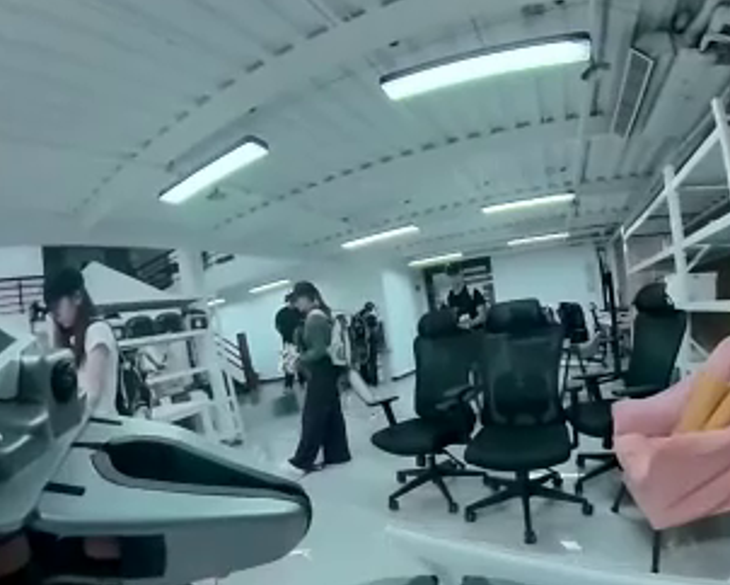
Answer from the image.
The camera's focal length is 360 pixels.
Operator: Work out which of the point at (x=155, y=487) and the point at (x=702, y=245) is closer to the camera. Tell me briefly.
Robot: Should be the point at (x=155, y=487).
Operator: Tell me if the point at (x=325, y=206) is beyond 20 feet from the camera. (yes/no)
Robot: No.
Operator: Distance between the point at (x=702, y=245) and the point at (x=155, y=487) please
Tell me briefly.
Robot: My estimate is 9.8 feet.
